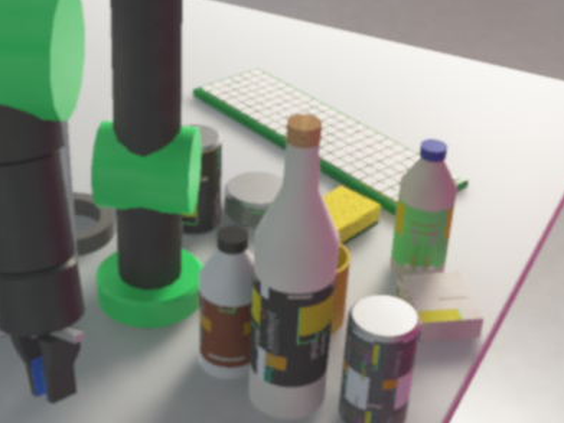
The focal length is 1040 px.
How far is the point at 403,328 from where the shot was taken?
0.928 meters

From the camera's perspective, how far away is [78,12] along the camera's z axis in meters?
0.687

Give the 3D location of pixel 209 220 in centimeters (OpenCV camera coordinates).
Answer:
(-8.7, 1.0, 124.6)

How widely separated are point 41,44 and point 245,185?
677 mm

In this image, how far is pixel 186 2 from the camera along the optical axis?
6.241 feet

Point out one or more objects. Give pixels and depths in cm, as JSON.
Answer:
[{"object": "bottle", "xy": [293, 285], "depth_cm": 91.2}, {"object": "box", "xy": [442, 306], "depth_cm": 111.6}, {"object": "can", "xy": [378, 365], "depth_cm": 93.3}]

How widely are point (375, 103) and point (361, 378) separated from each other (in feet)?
2.344

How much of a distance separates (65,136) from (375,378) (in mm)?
372

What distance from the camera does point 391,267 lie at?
1.216 metres

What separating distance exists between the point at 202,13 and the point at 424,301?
2.995 feet

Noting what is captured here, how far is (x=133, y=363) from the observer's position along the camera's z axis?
1.054 meters

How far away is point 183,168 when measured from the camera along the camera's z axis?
1013 millimetres

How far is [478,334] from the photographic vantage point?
3.652ft

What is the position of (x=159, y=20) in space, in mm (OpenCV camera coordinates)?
(-114, -176, 954)

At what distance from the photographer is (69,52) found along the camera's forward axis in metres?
0.673
